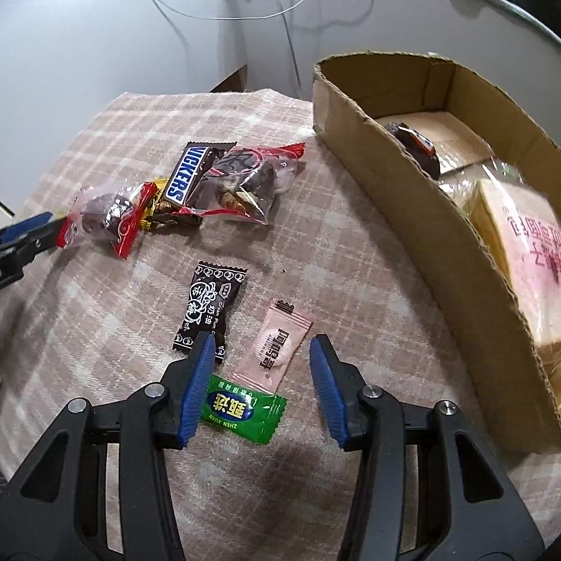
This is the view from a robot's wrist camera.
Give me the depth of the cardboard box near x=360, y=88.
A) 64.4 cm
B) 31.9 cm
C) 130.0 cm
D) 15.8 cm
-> D
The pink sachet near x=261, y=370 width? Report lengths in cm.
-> 1.9 cm
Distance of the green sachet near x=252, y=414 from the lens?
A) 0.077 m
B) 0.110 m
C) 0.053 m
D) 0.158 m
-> B
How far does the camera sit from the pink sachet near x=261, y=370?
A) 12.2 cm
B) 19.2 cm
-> A
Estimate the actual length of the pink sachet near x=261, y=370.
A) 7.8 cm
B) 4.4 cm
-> B
